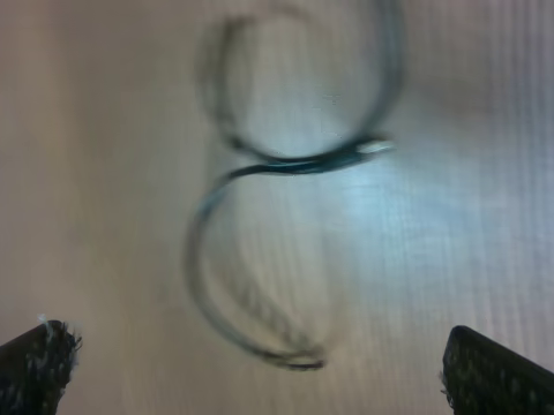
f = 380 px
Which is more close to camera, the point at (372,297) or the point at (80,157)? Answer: Closer: the point at (372,297)
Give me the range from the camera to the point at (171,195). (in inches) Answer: Around 10.9 inches.
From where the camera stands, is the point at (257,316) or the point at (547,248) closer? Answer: Should be the point at (547,248).
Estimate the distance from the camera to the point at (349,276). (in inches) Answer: It's about 9.8 inches away.
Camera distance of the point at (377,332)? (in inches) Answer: 10.0 inches or so.
